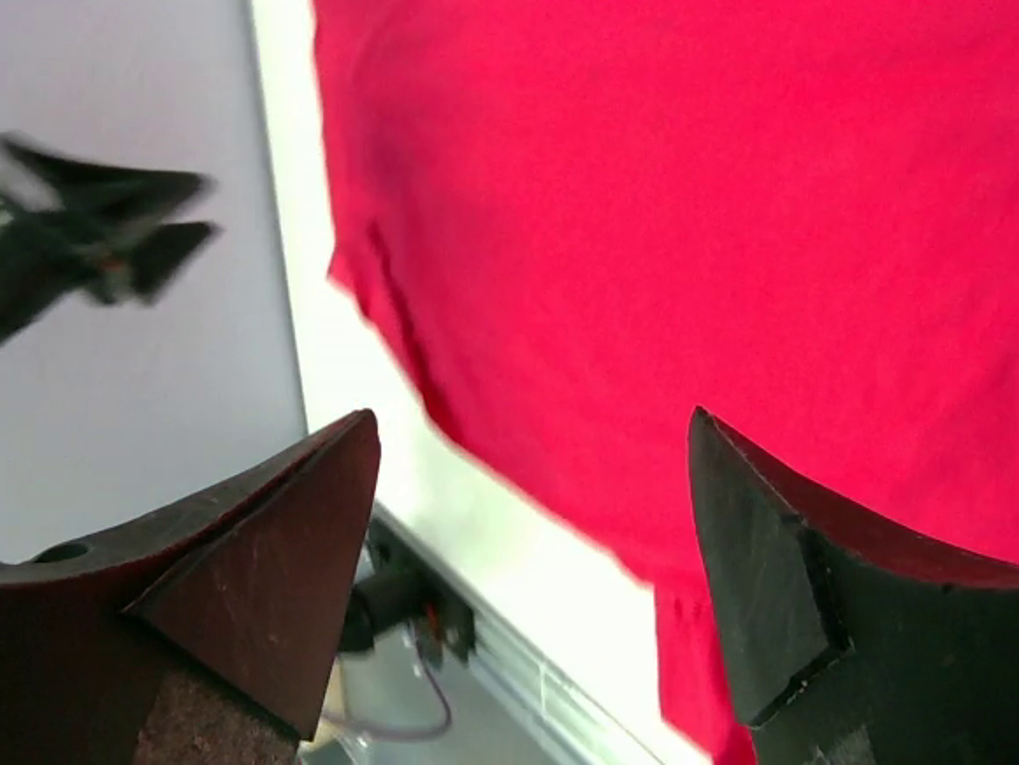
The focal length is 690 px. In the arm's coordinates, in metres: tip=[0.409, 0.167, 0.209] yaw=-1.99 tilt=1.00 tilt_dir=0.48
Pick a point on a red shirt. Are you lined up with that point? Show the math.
Red shirt: pixel (717, 152)
Spot straight below the gripper: (930, 290)
Offset right in the image ≈ -0.104 m
Offset up in the image ≈ 0.046 m
Image right, in the arm's axes = (cos(yaw), sin(yaw)) = (cos(-1.99), sin(-1.99)) = (-0.407, -0.913)
Image up, in the arm's axes = (-sin(yaw), cos(yaw)) = (0.913, -0.407)
Move = offset right × image right + offset up × image up = -0.104 × (-0.407, -0.913) + 0.046 × (0.913, -0.407) = (0.084, 0.076) m
New position = tip + move = (0.409, 0.167) + (0.084, 0.076) = (0.493, 0.243) m
Distance to move = √(0.084² + 0.076²) = 0.113 m
Lined up (within 0.02 m)? 0.113 ≥ 0.02, so no
